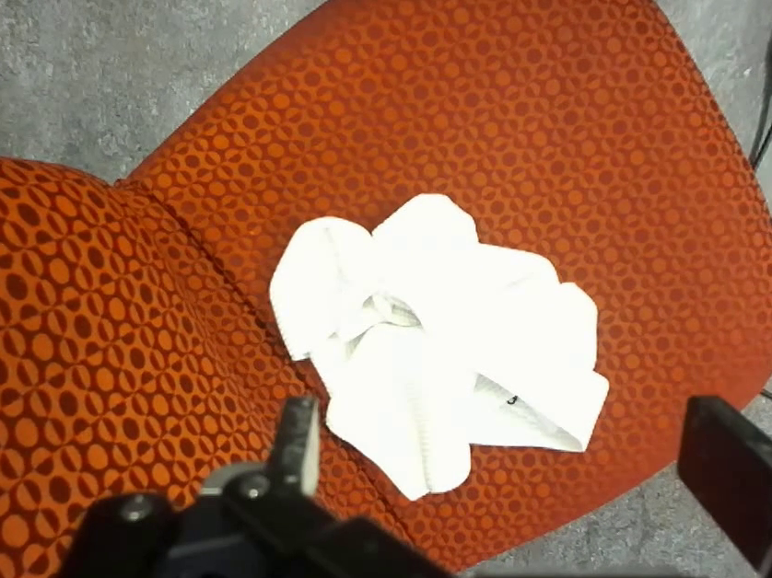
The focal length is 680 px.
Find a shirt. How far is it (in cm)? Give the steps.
Position in the image: (436, 351)
Edges: (318, 373), (587, 294)
Span in pixels = √((587 - 318)² + (373 - 294)²) = 280 px
Real span ≈ 24.4 cm
Depth = focal length · real span / span in pixels = 680 · 24.4 / 280 = 59.3 cm
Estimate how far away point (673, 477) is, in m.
1.124
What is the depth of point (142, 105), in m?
1.061
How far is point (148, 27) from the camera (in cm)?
103.9
